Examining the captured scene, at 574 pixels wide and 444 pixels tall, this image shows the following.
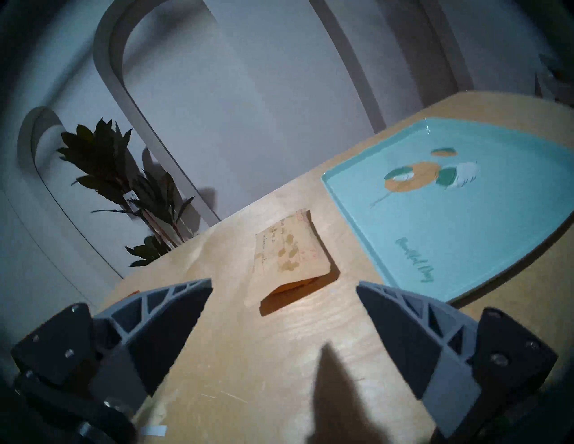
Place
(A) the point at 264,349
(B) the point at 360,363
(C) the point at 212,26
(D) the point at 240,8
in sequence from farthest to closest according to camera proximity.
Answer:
(C) the point at 212,26 > (D) the point at 240,8 > (A) the point at 264,349 > (B) the point at 360,363

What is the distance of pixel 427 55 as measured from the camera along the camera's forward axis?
1278 mm

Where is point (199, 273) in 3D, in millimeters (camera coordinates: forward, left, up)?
(387, 153, -96)

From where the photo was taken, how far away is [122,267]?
1.966 meters

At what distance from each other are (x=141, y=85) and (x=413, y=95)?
192.0 cm

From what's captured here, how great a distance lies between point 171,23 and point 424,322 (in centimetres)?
190.3

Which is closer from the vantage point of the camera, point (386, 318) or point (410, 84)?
point (386, 318)

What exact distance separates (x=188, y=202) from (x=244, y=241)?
3.914ft

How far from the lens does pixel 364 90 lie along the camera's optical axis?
1.399 meters

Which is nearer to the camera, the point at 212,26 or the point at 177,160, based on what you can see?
the point at 212,26

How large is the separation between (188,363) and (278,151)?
1.482m

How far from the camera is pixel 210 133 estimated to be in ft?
4.892

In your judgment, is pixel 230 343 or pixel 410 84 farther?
pixel 410 84

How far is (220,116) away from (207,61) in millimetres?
364

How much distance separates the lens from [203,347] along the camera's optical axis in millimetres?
224

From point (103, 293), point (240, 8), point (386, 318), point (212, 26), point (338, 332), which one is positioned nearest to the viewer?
point (386, 318)

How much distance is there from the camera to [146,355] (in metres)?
0.062

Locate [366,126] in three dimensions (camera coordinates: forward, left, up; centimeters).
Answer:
(132.2, -51.8, 59.5)

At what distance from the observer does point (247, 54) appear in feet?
3.764

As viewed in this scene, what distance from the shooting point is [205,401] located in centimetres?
16.3

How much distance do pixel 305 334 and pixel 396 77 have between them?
5.844 feet

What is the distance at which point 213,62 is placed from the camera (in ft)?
4.246

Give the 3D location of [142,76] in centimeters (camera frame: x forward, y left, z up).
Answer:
(130.6, 97.7, 100.6)
